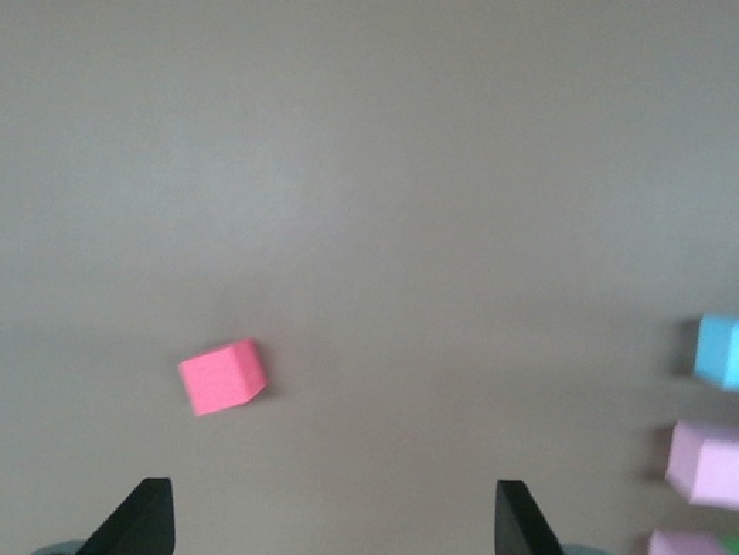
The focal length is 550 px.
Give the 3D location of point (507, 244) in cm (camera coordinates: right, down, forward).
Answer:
(14.7, -3.5, 58.8)

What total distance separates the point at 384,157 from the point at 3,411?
1.828 ft

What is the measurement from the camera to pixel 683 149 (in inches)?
22.20

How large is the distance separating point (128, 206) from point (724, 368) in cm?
64.9

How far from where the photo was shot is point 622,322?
1.908 feet

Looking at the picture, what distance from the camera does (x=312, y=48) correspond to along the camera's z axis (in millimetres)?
596

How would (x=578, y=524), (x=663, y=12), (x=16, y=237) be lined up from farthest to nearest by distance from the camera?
(x=16, y=237)
(x=578, y=524)
(x=663, y=12)

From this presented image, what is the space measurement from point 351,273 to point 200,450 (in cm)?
28.0

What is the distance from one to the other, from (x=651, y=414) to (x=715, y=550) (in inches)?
6.12

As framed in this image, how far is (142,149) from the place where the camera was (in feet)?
2.045

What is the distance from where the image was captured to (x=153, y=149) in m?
0.622

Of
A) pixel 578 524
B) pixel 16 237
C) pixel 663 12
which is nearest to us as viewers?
pixel 663 12

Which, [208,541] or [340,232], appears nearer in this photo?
[340,232]

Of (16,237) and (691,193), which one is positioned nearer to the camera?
(691,193)

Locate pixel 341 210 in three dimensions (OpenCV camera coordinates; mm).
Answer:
(-30, -73, 604)

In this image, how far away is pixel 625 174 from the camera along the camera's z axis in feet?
1.874

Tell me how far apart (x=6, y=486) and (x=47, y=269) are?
28.4cm

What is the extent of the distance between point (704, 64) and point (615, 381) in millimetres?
334

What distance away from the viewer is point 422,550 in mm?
621

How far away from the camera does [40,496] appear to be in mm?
668

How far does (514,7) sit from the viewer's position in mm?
572

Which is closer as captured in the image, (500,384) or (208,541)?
(500,384)

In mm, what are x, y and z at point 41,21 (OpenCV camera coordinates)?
(-368, -287, 626)
